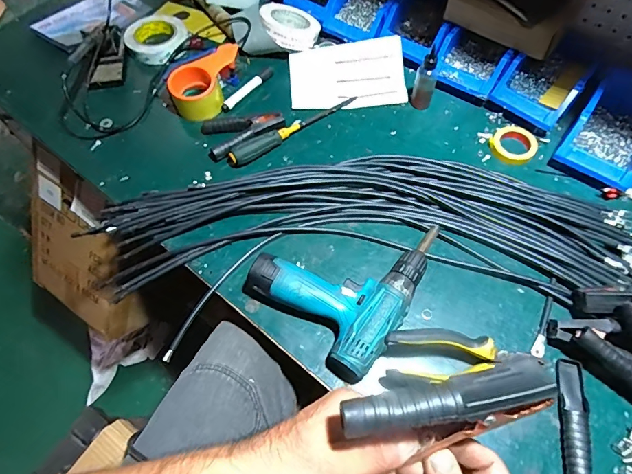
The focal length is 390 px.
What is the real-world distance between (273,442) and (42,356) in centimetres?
128.9

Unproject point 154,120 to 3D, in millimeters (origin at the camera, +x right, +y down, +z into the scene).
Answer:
(-296, -214, 721)

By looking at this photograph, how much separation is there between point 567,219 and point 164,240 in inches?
23.48

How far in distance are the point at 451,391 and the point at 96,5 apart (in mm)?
1027

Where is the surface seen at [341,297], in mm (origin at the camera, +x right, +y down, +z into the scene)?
(32, 76, 498)

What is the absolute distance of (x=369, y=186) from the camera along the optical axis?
0.63m

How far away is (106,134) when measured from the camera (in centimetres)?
69.2

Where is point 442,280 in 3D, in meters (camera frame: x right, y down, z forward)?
(0.178, 0.062, 0.553)

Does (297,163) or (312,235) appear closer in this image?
(312,235)

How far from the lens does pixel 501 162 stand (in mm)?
645

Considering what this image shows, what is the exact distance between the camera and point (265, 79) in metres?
0.74

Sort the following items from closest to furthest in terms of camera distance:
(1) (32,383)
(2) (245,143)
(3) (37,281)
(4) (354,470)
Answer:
(4) (354,470)
(2) (245,143)
(3) (37,281)
(1) (32,383)

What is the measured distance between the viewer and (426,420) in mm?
246

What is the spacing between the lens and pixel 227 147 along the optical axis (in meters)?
0.64

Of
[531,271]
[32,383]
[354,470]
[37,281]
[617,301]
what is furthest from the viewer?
[32,383]

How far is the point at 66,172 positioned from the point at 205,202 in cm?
34.5

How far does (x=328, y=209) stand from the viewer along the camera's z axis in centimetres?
60.4

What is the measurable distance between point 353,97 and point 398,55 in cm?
12.3

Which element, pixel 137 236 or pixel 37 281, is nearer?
pixel 137 236

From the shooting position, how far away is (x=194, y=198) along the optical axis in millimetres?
600

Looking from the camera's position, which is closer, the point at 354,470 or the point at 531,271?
the point at 354,470

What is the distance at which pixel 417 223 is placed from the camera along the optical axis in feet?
1.96

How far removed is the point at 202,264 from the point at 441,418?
40.9cm
